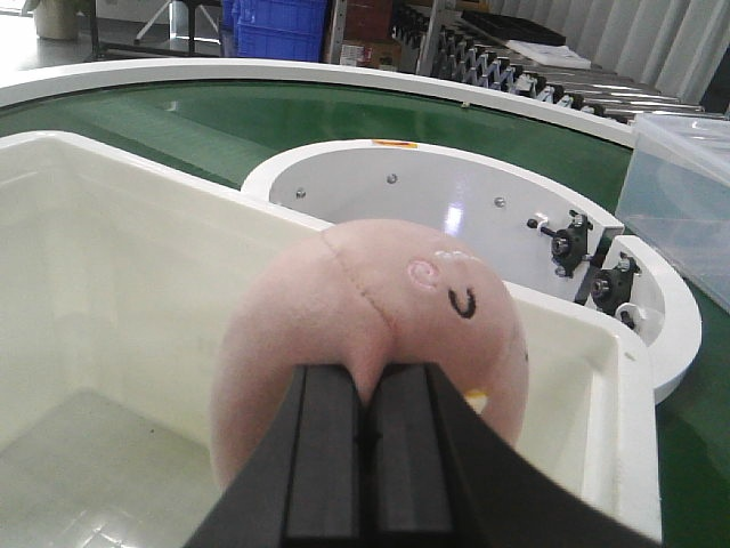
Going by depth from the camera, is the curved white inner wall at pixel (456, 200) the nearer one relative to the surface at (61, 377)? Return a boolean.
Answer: False
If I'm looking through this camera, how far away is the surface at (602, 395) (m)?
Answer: 0.262m
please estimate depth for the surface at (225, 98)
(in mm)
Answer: 1229mm
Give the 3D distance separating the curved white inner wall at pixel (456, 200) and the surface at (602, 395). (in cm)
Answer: 80.2cm
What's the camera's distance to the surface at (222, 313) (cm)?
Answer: 37.3cm
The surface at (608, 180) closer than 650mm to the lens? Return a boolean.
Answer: False
